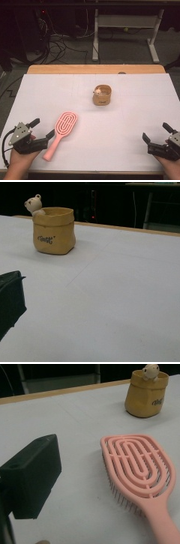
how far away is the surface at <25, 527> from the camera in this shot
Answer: 16.2 cm
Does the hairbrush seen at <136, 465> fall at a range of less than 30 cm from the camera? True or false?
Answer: True
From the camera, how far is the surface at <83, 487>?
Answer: 19.5 cm
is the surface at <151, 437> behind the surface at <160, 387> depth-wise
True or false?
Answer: False
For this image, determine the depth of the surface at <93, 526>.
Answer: 15.7 cm
